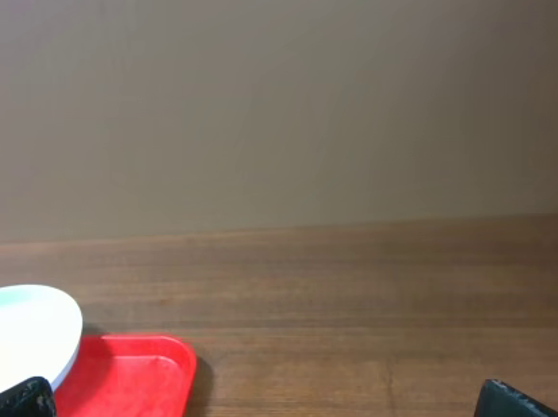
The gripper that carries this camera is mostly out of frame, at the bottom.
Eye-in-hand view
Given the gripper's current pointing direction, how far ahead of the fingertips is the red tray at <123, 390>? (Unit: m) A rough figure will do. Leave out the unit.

0.20

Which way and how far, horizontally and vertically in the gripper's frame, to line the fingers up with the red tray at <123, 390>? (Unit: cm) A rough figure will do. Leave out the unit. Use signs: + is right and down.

[-12, 19]

